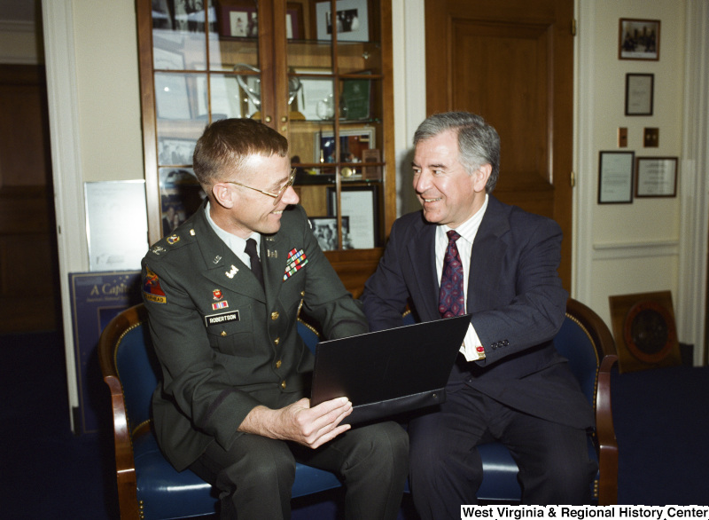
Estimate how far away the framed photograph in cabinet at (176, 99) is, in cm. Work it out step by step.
Edge pixels: (173, 73), (173, 119)
Physical size ≈ 22.7 cm
Apparent size = 119 − 73 = 46 px
Focal length ≈ 560 px
Depth = focal length × physical size / apparent size = 560 × 22.7 / 46 = 276.3 cm
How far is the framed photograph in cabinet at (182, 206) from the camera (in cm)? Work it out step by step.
Edge pixels: (163, 168), (167, 235)
Physical size ≈ 34.6 cm
Apparent size = √((167 − 163)² + (235 − 168)²) = 67 px
Depth = focal length × physical size / apparent size = 560 × 34.6 / 67 = 289.2 cm
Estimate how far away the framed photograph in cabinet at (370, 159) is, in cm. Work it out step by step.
Edge pixels: (371, 148), (372, 180)
Physical size ≈ 17.1 cm
Apparent size = √((372 − 371)² + (180 − 148)²) = 32 px
Depth = focal length × physical size / apparent size = 560 × 17.1 / 32 = 299.2 cm
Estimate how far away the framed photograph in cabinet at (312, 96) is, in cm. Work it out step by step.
Edge pixels: (314, 78), (314, 120)
Physical size ≈ 23.0 cm
Apparent size = 120 − 78 = 42 px
Depth = focal length × physical size / apparent size = 560 × 23.0 / 42 = 306.7 cm
